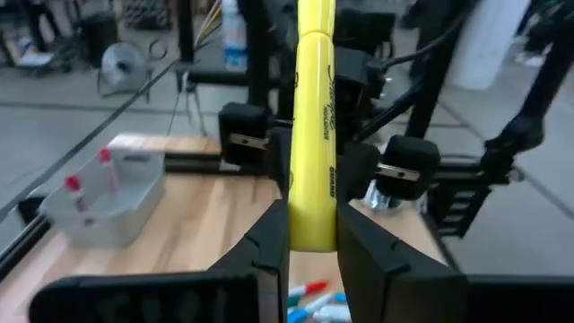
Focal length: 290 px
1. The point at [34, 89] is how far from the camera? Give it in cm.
313.3 cm.
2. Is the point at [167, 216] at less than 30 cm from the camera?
No.
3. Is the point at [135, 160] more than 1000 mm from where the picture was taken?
No.
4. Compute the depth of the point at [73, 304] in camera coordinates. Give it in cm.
3.6 cm.
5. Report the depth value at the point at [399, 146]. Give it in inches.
9.2 in.
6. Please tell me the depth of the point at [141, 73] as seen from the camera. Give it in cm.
299.8 cm.
